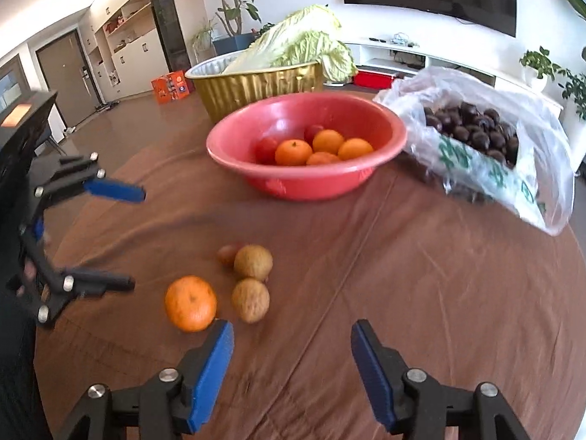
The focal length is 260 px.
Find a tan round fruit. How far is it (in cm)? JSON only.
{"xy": [251, 294], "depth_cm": 16.3}
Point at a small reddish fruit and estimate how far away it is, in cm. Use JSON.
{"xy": [265, 148], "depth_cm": 26.9}
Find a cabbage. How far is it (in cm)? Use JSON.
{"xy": [305, 36], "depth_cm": 25.0}
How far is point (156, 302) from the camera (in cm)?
18.9
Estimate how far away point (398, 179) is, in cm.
24.7
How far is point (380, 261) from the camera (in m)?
0.190
